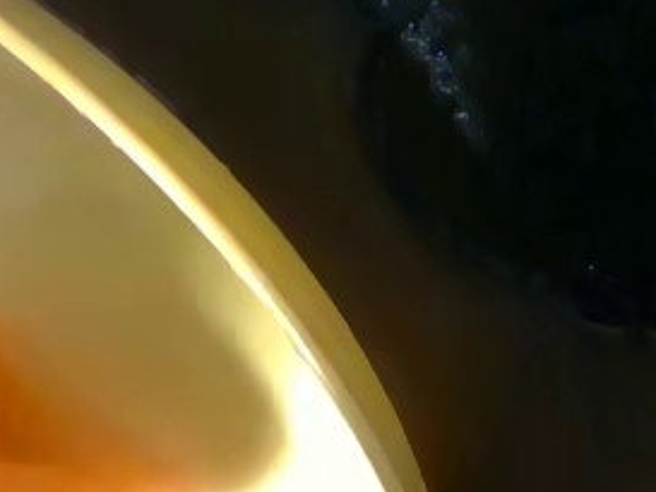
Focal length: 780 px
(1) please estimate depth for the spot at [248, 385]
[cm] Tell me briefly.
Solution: About 9.8 cm from the camera.
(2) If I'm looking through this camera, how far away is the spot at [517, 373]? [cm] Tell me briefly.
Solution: Roughly 8.4 cm from the viewpoint.
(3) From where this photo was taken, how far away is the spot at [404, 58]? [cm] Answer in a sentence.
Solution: It's 7.5 cm away.
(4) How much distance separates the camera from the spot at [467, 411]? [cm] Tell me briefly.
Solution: 8.8 cm, roughly.
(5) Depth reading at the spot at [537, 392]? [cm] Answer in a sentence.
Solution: It's about 8.3 cm away.
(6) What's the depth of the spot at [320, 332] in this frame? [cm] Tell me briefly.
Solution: Roughly 9.1 cm.
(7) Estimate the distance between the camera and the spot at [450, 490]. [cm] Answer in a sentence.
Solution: The depth is 9.3 cm.
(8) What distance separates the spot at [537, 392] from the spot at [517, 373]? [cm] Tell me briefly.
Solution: Around 0.3 cm.
